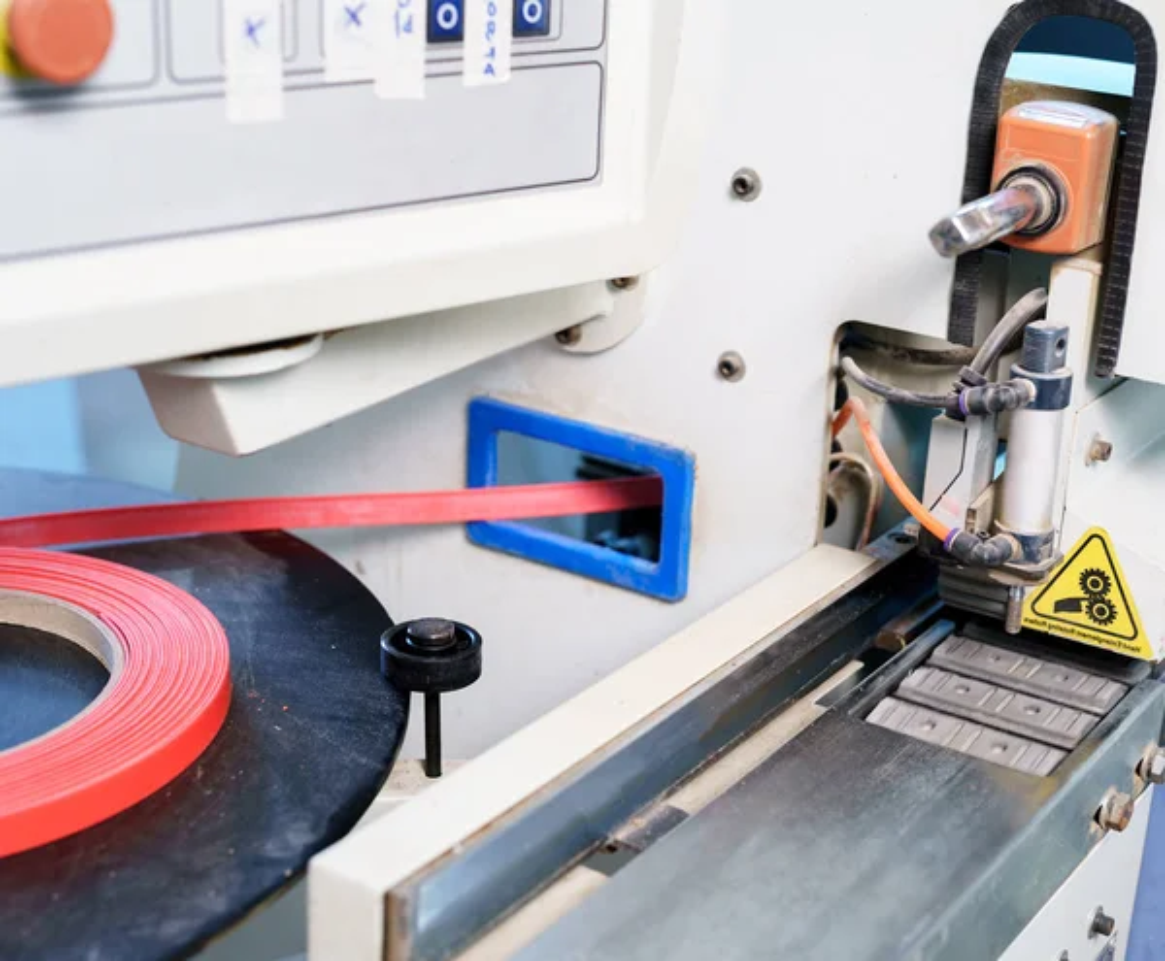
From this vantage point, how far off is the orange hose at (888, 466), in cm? 133.9 cm.
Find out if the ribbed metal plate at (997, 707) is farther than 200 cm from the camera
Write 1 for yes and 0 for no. 0
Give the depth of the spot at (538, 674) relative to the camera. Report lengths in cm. 157.3 cm.
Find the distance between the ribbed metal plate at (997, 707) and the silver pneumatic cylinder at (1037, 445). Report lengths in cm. 13.7 cm.
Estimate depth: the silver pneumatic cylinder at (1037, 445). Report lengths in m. 1.278 m.
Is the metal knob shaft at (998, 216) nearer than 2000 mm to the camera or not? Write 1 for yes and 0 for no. 1
